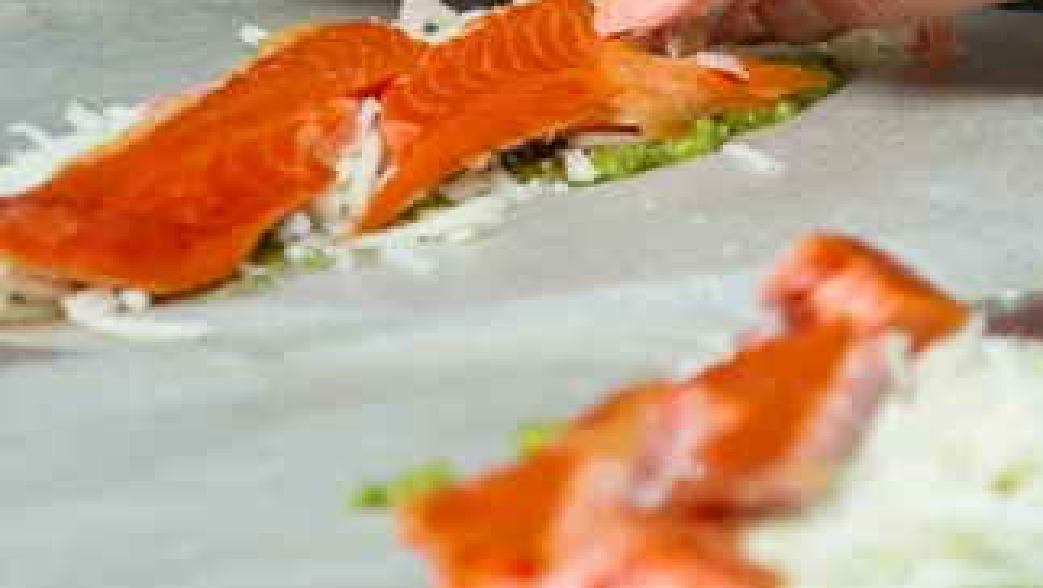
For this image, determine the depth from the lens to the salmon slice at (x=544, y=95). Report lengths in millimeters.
I'd estimate 850 millimeters.
